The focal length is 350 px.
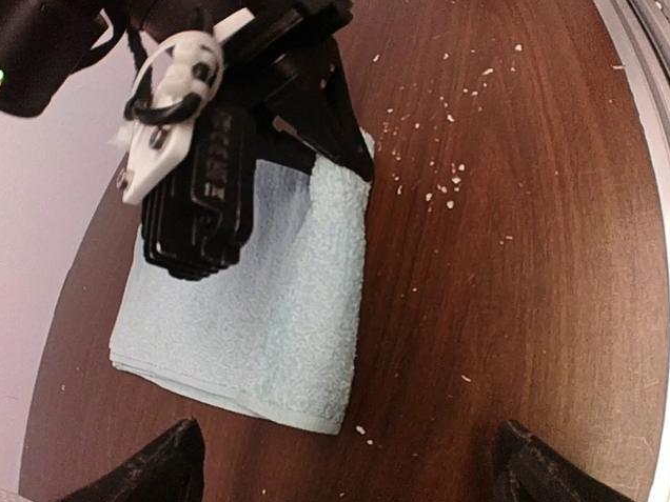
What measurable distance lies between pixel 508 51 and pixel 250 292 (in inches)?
9.15

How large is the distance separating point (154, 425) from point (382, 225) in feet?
0.700

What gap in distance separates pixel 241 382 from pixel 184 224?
127mm

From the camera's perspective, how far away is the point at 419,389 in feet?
0.453

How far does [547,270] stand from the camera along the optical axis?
0.428 ft

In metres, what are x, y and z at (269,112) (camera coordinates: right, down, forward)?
(-0.031, -0.066, 0.158)

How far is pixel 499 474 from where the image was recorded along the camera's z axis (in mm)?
81

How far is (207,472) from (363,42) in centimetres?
35.6

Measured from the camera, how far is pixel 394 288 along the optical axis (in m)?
0.166

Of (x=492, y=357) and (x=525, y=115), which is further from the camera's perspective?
(x=525, y=115)

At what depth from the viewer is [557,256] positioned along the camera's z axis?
13.0cm

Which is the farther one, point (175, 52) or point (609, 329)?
point (609, 329)

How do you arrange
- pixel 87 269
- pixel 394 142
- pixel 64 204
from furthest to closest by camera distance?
pixel 64 204 → pixel 87 269 → pixel 394 142

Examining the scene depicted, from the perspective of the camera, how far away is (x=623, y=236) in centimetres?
11.6

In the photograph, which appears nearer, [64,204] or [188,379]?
[188,379]

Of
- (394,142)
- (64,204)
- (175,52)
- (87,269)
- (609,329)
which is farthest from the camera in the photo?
(64,204)

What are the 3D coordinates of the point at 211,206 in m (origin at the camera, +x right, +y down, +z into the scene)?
(-0.032, -0.011, 0.086)

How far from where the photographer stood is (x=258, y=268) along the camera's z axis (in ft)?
0.697

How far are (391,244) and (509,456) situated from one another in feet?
0.388

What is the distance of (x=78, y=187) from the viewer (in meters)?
0.498

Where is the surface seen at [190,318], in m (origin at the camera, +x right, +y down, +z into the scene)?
(-0.102, 0.047, 0.233)

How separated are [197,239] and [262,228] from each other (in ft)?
0.433

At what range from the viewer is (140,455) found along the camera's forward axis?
0.221 ft
